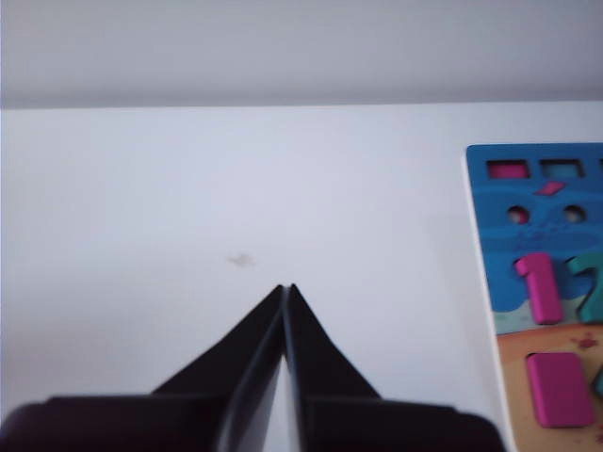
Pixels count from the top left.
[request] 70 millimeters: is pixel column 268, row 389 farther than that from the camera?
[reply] yes
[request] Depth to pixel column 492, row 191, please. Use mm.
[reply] 256 millimeters
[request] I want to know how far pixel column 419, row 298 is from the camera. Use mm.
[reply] 271 millimeters
